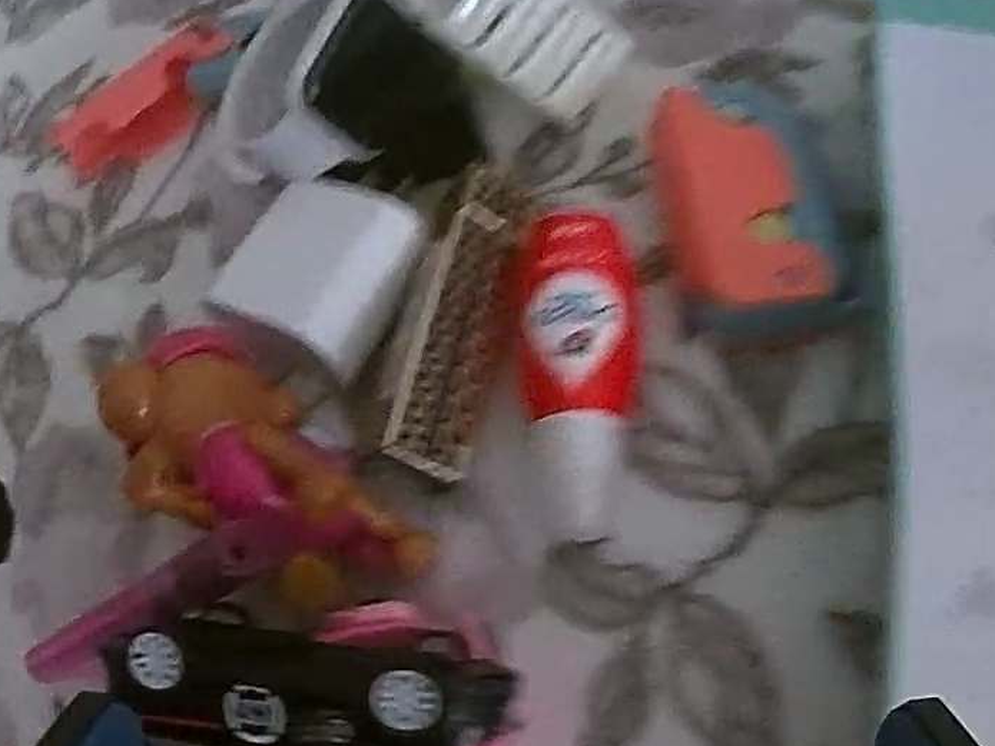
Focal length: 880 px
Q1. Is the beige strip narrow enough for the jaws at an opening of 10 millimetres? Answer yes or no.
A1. No

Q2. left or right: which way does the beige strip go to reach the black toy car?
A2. Left

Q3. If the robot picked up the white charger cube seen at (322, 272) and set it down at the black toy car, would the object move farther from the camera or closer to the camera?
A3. Closer

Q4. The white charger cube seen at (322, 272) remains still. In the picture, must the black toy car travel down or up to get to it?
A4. Up

